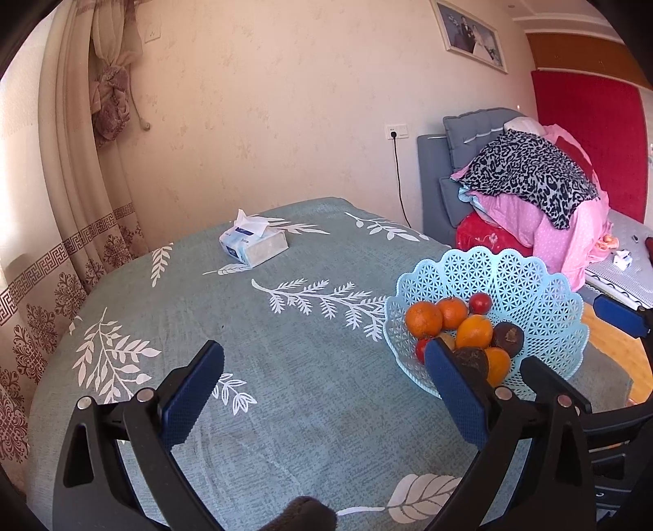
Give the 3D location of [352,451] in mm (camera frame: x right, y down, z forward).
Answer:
(23, 144, 162)

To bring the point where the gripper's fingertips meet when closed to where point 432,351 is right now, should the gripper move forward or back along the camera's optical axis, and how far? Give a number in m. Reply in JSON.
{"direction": "back", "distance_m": 0.028}

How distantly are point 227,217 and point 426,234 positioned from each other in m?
1.413

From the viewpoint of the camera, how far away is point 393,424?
0.176 m

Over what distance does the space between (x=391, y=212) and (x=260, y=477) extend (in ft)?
5.483

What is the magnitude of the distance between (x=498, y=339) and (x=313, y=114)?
136.2 centimetres

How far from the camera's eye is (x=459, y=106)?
1498mm

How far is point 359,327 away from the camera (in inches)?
11.41

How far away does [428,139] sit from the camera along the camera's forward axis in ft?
4.680

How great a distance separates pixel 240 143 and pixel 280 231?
2.967ft

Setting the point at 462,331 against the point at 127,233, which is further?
the point at 127,233

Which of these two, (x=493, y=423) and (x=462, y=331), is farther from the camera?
(x=462, y=331)

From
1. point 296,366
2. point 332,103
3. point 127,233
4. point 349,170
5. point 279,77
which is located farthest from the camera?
point 349,170

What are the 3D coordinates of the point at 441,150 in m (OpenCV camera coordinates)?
(0.805, -0.812, 1.445)

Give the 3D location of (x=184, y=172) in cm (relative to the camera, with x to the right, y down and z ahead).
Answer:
(-69.3, -48.6, 105.0)

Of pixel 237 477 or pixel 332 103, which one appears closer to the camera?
pixel 237 477

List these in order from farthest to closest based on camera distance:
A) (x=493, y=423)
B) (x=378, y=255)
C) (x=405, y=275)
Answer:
(x=378, y=255)
(x=405, y=275)
(x=493, y=423)

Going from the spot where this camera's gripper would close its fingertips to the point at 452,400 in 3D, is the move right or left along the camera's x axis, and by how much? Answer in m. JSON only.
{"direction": "right", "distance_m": 0.049}

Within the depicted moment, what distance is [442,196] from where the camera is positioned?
4.897 ft

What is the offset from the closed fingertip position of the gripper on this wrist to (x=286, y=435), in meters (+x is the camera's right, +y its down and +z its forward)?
(-0.032, 0.108, 0.052)

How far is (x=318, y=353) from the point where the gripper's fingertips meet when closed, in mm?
145

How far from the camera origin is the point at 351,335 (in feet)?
0.920

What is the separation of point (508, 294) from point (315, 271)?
0.296 m

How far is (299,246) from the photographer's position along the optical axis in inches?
19.35

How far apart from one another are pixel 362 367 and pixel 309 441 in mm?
92

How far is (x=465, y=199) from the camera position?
1.384 meters

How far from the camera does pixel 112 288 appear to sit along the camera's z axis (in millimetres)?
468
